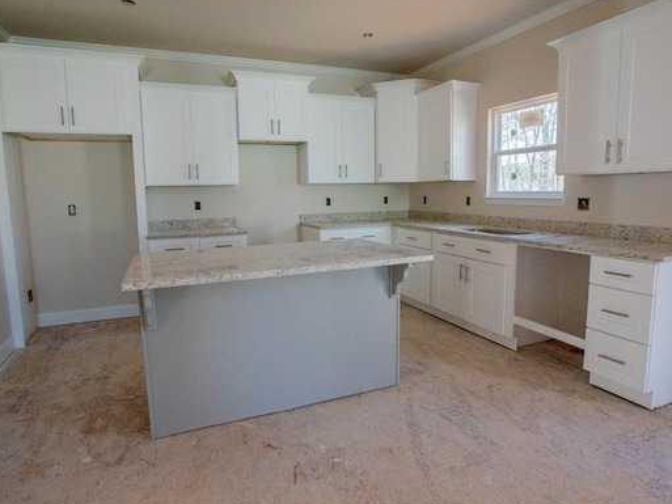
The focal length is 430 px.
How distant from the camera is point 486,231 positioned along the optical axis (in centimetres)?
399

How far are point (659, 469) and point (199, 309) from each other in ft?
7.55

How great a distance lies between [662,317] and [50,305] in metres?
4.90

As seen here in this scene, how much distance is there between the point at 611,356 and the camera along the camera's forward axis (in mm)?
2583

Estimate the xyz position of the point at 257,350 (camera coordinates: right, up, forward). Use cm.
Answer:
(-44, -55, 241)

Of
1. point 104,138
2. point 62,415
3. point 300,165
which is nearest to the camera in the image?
point 62,415

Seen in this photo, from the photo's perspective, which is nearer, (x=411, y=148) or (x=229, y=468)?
(x=229, y=468)

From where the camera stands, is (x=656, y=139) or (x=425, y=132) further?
(x=425, y=132)

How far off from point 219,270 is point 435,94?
10.6 feet

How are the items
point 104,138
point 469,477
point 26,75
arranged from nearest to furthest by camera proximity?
point 469,477
point 26,75
point 104,138

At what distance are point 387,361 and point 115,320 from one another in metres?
2.97

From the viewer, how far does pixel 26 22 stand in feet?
11.3

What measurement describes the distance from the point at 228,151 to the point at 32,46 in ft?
5.69

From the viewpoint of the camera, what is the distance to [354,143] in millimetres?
4773

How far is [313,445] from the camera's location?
2.16 metres

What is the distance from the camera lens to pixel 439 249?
4026 millimetres

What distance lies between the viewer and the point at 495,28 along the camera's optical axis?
372 cm

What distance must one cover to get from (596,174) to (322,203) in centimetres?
286

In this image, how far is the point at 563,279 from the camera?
3.50 metres

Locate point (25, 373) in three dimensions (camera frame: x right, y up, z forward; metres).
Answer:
(-2.22, -0.87, 3.08)

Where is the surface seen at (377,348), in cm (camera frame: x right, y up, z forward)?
(27, -61, 272)

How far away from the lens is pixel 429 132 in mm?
4458
